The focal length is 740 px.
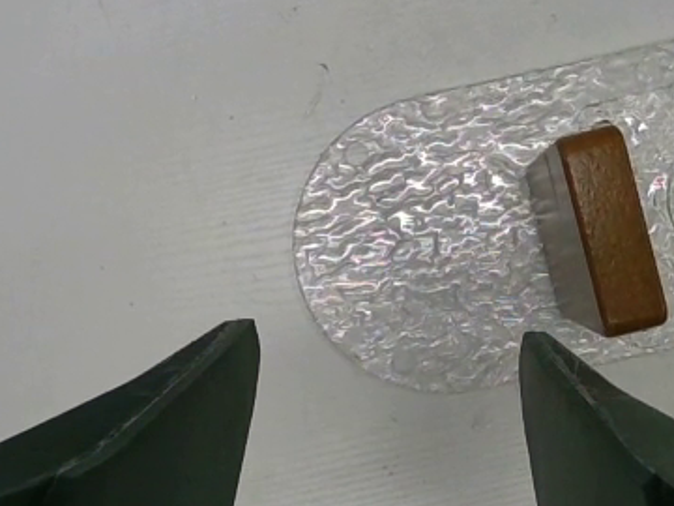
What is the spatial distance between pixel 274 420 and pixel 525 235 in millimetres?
123

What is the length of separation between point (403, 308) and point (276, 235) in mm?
58

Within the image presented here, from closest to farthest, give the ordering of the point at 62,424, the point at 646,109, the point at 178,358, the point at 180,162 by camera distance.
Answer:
1. the point at 62,424
2. the point at 178,358
3. the point at 646,109
4. the point at 180,162

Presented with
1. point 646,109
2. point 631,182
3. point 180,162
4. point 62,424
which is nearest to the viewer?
point 62,424

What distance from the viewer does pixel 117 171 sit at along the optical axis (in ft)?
0.993

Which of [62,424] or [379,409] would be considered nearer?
[62,424]

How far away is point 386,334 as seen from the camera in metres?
0.288

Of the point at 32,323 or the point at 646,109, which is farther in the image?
the point at 32,323

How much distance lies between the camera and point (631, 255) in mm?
199

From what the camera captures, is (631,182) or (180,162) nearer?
(631,182)

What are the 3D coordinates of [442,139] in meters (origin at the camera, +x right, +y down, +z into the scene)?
(0.041, -0.044, 0.285)

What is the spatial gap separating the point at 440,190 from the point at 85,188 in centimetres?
14.2

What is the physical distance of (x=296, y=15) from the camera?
293mm

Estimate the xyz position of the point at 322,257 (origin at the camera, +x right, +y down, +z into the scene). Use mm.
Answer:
(-5, 2, 291)

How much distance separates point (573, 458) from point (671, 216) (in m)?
0.206

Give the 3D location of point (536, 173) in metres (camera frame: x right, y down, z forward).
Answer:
(0.076, -0.030, 0.274)

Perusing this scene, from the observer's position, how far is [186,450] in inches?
4.32

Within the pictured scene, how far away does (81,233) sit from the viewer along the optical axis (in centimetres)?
30.5

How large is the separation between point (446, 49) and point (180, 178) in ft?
0.382

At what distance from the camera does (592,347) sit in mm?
278

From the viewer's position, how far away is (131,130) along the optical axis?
0.989 ft

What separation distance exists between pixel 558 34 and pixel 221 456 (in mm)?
220

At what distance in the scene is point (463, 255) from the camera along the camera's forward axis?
28.4 centimetres
